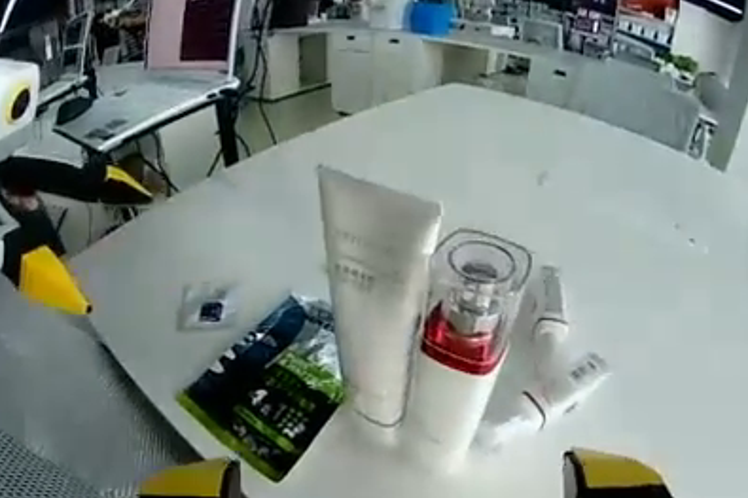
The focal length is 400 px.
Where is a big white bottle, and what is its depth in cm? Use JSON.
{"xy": [480, 269], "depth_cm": 15.4}
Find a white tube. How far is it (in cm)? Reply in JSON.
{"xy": [379, 231], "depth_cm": 16.1}
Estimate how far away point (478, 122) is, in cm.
82.0
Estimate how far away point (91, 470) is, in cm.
20.8
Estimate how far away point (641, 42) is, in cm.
357.9
